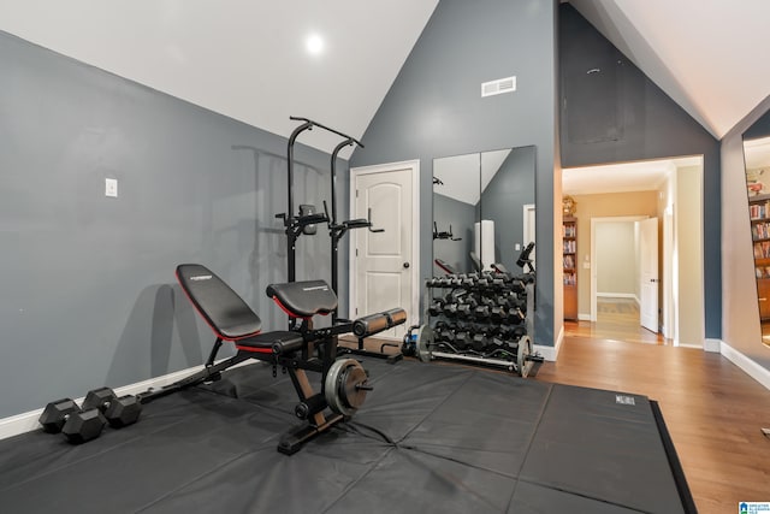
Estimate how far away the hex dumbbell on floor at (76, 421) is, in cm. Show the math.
Edges: (42, 411), (102, 432)
Real size ~ 34.4 cm
Size in pixels = sqrt((102 - 42)**2 + (432 - 411)**2) = 64 px
Focal length ~ 370 px
Distance = focal length * real size / size in pixels = 370 * 34.4 / 64 = 198.9 cm
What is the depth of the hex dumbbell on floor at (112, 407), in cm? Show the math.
Edges: (84, 399), (140, 416)
Real size ~ 34.4 cm
Size in pixels = sqrt((140 - 84)**2 + (416 - 399)**2) = 59 px
Distance = focal length * real size / size in pixels = 370 * 34.4 / 59 = 215.7 cm
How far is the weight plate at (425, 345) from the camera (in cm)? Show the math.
Edges: (425, 323), (423, 361)
Real size ~ 36.7 cm
Size in pixels = sqrt((425 - 423)**2 + (361 - 323)**2) = 38 px
Distance = focal length * real size / size in pixels = 370 * 36.7 / 38 = 357.3 cm
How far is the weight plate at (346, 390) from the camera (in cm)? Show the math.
Edges: (346, 357), (346, 416)
Real size ~ 31.8 cm
Size in pixels = 416 - 357 = 59 px
Distance = focal length * real size / size in pixels = 370 * 31.8 / 59 = 199.4 cm
